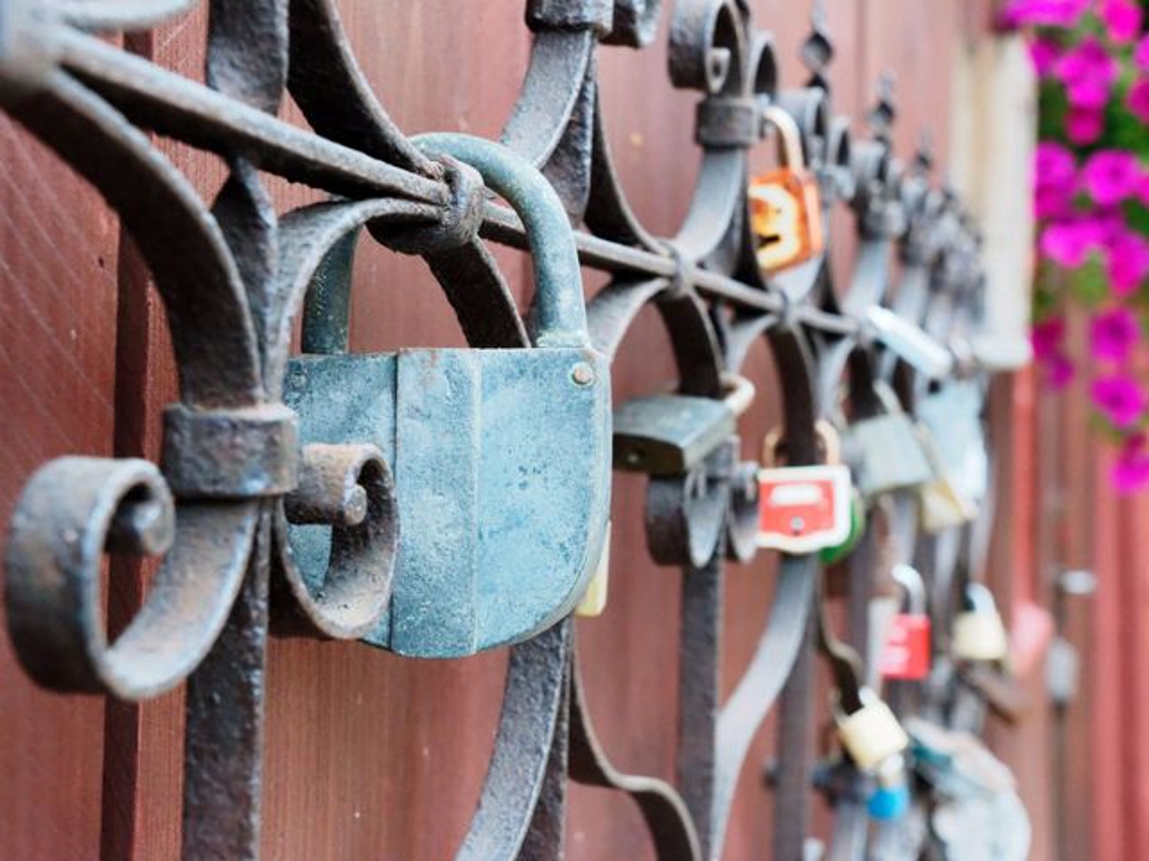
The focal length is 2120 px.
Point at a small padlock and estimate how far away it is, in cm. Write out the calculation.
Pixel: (785, 203)
Opposite edges: (781, 108), (785, 268)
Span in pixels = sqrt((785 - 781)^2 + (268 - 108)^2) = 160 px
True span ≈ 7.7 cm
Depth = focal length * true span / span in pixels = 2120 * 7.7 / 160 = 102.0 cm
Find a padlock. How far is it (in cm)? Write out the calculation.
Pixel: (478, 451)
Opposite edges: (456, 655), (510, 153)
Span in pixels = sqrt((510 - 456)^2 + (655 - 153)^2) = 505 px
True span ≈ 16.8 cm
Depth = focal length * true span / span in pixels = 2120 * 16.8 / 505 = 70.5 cm
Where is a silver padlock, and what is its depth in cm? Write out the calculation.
Pixel: (959, 436)
Opposite edges: (947, 382), (975, 504)
Span in pixels = sqrt((975 - 947)^2 + (504 - 382)^2) = 125 px
True span ≈ 9.1 cm
Depth = focal length * true span / span in pixels = 2120 * 9.1 / 125 = 154.3 cm
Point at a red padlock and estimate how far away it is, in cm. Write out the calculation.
Pixel: (803, 501)
Opposite edges: (789, 551), (824, 422)
Span in pixels = sqrt((824 - 789)^2 + (551 - 422)^2) = 134 px
True span ≈ 6.4 cm
Depth = focal length * true span / span in pixels = 2120 * 6.4 / 134 = 101.3 cm
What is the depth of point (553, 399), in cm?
69.7
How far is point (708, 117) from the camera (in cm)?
97.0
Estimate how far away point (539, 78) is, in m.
0.800
